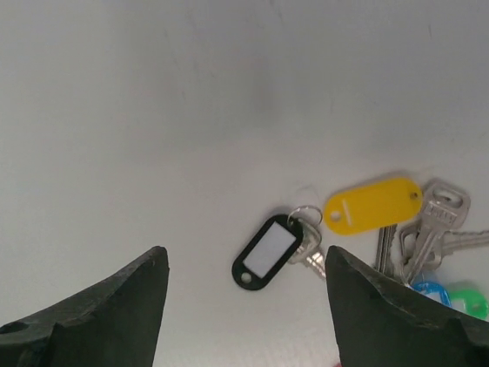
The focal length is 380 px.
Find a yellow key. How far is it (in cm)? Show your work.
Position in the image: (381, 204)
Opposite edges: (325, 219), (422, 193)
Size in the image = √((422 − 325)² + (219 − 193)²) = 100 px
Real size ≈ 5.0 cm
Depth = focal length × real size / size in the image = 380 × 5.0 / 100 = 19.0 cm
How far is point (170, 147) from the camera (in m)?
0.205
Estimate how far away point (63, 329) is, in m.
0.071
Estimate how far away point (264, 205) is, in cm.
20.3
